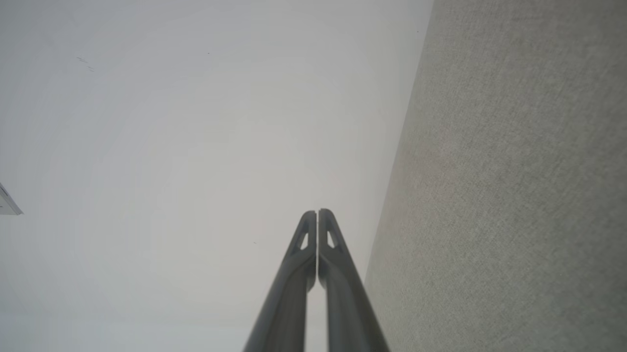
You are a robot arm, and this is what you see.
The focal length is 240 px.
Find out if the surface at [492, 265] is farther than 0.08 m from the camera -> Yes.
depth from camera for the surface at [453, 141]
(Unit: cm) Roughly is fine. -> Estimated at 22 cm.
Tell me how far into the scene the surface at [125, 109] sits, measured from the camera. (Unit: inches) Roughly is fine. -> Close to 17 in.
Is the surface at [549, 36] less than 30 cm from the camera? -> Yes.
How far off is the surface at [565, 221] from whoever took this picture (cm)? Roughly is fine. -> 12 cm.
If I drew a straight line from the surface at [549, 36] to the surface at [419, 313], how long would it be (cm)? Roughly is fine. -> Best guess: 28 cm.
